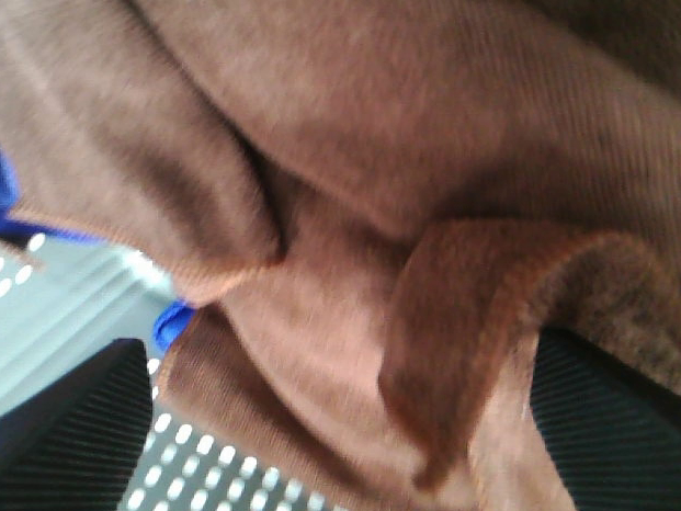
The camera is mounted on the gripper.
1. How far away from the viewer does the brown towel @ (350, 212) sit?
13.9 cm
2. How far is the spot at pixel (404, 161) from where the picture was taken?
12.4 cm
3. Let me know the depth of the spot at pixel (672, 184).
10.7 cm
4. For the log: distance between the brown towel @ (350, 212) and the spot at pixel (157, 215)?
5.7 cm
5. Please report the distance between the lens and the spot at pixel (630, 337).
11.3 cm
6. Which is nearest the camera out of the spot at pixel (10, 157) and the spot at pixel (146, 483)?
the spot at pixel (10, 157)
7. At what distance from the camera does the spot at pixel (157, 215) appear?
15.4 cm
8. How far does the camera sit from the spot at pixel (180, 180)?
14.9 cm
